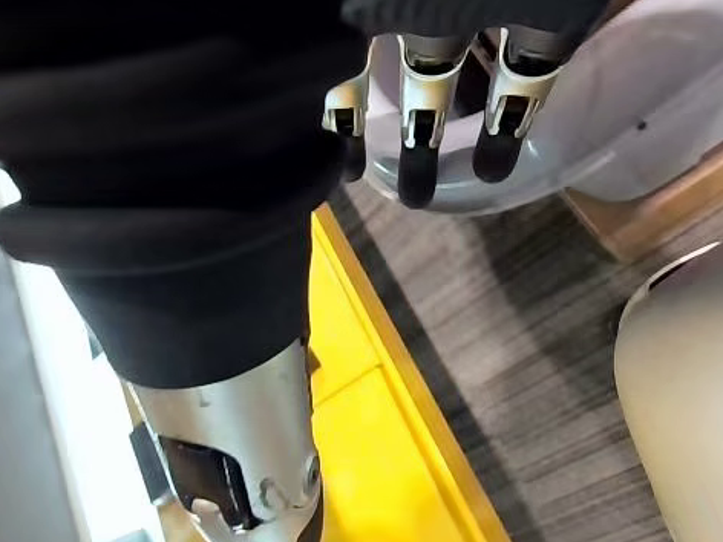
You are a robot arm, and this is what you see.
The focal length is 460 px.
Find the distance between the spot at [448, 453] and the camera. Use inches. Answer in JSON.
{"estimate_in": 18.4}
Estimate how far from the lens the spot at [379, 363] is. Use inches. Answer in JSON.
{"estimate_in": 19.8}
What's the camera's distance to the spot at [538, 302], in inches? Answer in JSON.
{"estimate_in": 23.4}
